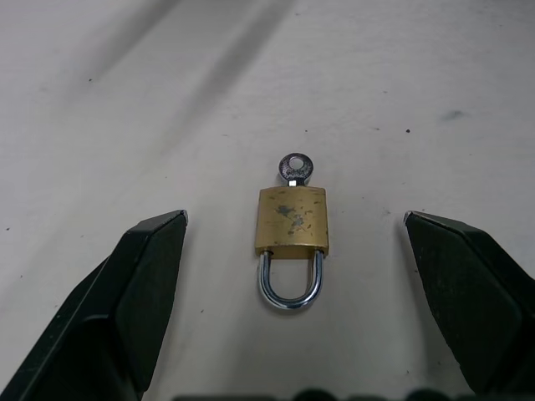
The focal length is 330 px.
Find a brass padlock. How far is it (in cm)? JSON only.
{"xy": [292, 231], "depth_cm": 10.0}
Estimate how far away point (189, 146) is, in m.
0.136
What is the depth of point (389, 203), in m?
0.111
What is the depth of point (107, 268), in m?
0.066
